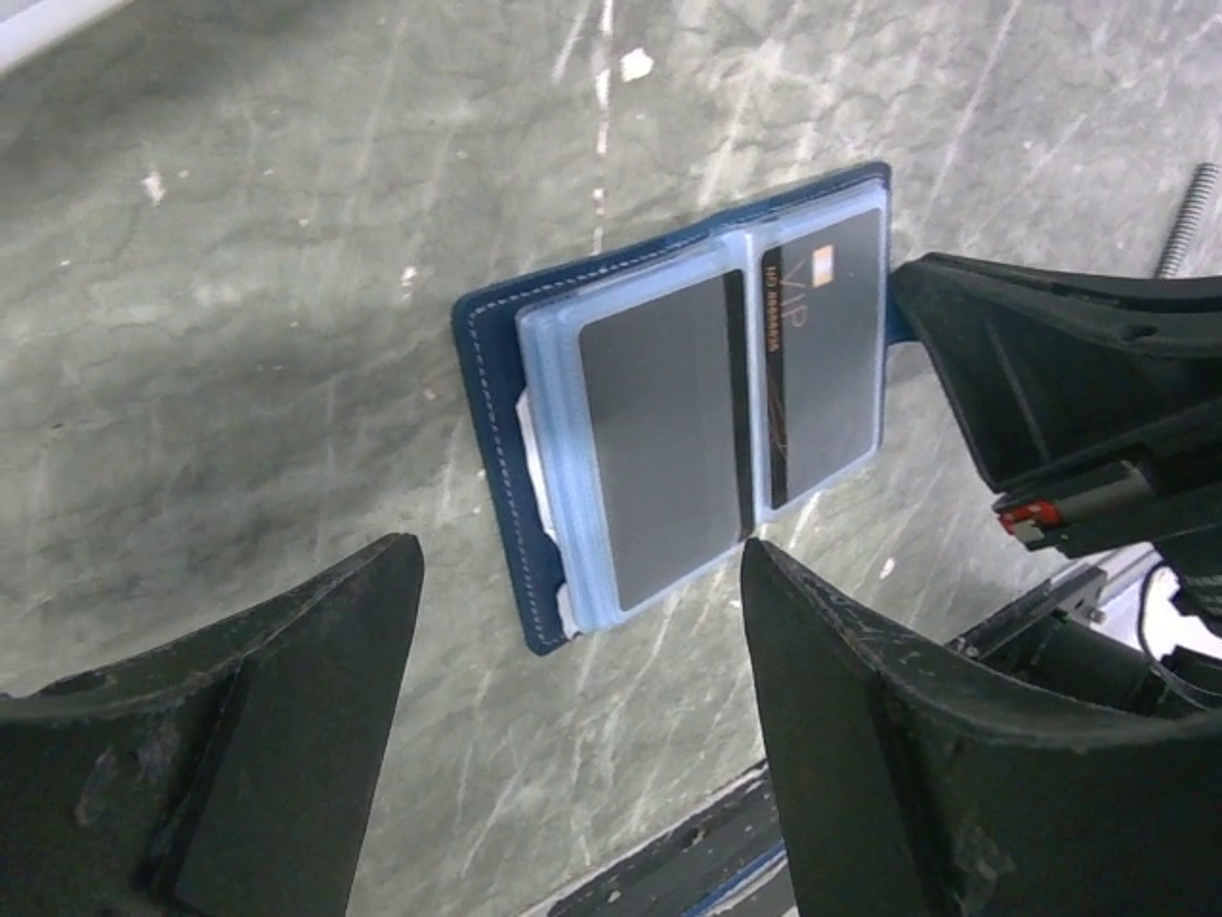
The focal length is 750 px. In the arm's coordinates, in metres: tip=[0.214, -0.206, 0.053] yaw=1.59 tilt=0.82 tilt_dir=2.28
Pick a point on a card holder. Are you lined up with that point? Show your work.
Card holder: at (617, 363)
Going straight down, the gripper lands at: (498, 487)
Gap right in the picture ≈ 0.029 m
Gap up in the picture ≈ 0.028 m
Picture right, in the arm's axes = (cos(yaw), sin(yaw)) = (cos(1.59), sin(1.59)) = (-0.019, 1.000)
Picture up, in the arm's axes = (-sin(yaw), cos(yaw)) = (-1.000, -0.019)
Move = gap right * picture right + gap up * picture up = 0.029 * (-0.019, 1.000) + 0.028 * (-1.000, -0.019) = (-0.029, 0.028) m
Goal = tip + move = (0.214, -0.206) + (-0.029, 0.028) = (0.185, -0.178) m
Distance to move = sqrt((-0.029)^2 + 0.028^2) = 0.040 m
Lined up (within 0.02 m)? 0.040 >= 0.02, so no
